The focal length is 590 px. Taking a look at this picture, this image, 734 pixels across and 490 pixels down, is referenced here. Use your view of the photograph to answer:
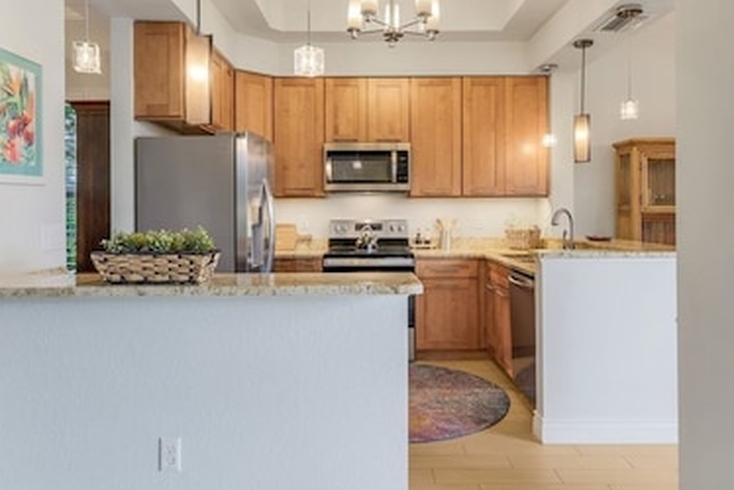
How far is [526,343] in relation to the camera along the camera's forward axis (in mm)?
3597

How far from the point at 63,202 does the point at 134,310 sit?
112 centimetres

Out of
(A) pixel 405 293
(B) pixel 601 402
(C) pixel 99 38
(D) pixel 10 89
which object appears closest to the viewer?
(A) pixel 405 293

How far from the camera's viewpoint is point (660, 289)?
318cm

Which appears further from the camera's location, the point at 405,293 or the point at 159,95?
the point at 159,95

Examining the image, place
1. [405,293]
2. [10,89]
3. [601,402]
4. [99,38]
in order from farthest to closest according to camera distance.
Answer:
[99,38] > [601,402] > [10,89] > [405,293]

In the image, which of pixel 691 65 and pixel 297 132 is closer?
pixel 691 65

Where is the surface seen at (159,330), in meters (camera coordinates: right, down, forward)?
(-0.70, 0.29, 2.02)

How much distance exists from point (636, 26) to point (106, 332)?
351 cm

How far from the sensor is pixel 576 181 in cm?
597

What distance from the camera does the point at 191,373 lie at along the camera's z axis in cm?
202

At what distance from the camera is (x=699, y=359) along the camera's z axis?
2.08 metres

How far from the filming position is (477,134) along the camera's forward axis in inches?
203

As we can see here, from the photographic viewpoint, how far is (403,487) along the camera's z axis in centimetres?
203

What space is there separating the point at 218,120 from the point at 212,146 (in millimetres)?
661

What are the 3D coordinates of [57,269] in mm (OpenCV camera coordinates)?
(-1378, 107, 2643)

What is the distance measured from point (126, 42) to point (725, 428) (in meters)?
3.67

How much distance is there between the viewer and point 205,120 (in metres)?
3.91

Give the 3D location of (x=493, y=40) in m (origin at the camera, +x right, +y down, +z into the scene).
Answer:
(1.11, -1.79, 5.08)

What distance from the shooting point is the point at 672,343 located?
3.19 metres

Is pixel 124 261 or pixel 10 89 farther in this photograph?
pixel 10 89

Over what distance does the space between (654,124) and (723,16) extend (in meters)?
4.44

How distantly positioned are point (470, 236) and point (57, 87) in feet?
12.3
